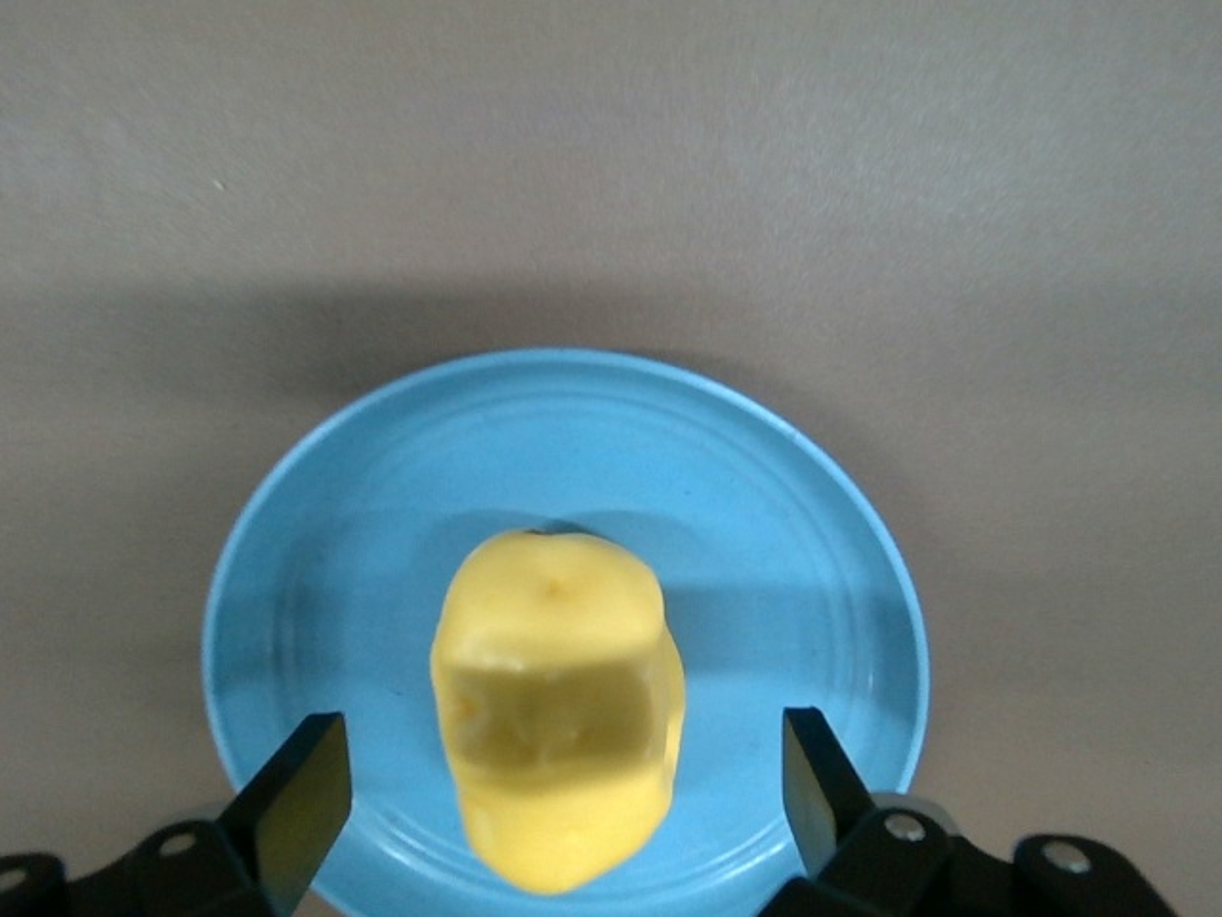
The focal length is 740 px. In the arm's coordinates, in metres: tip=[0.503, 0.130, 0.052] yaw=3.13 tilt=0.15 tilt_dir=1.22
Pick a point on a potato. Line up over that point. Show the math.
Potato: at (558, 705)
Where the gripper would land: (573, 691)
Offset right in the image ≈ -0.004 m
Offset up in the image ≈ -0.003 m
Image right, in the arm's axes = (cos(yaw), sin(yaw)) = (cos(3.13), sin(3.13)) = (-1.000, 0.012)
Image up, in the arm's axes = (-sin(yaw), cos(yaw)) = (-0.012, -1.000)
Move = offset right · image right + offset up · image up = -0.004 · (-1.000, 0.012) + (-0.003) · (-0.012, -1.000) = (0.004, 0.003) m
Goal = tip + move = (0.503, 0.130) + (0.004, 0.003) = (0.507, 0.133) m
Length of the move = √(0.004² + 0.003²) = 0.005 m
Lined up already (within 0.02 m)? 0.005 < 0.02, so yes
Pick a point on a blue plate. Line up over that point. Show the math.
Blue plate: at (762, 518)
Where the gripper would land: (573, 691)
Offset right in the image ≈ 0.051 m
Offset up in the image ≈ 0.030 m
Image right, in the arm's axes = (cos(yaw), sin(yaw)) = (cos(3.13), sin(3.13)) = (-1.000, 0.012)
Image up, in the arm's axes = (-sin(yaw), cos(yaw)) = (-0.012, -1.000)
Move = offset right · image right + offset up · image up = 0.051 · (-1.000, 0.012) + 0.030 · (-0.012, -1.000) = (-0.051, -0.029) m
Goal = tip + move = (0.503, 0.130) + (-0.051, -0.029) = (0.452, 0.101) m
Length of the move = √((-0.051)² + (-0.029)²) = 0.059 m
Lined up already (within 0.02 m)? 0.059 ≥ 0.02, so no
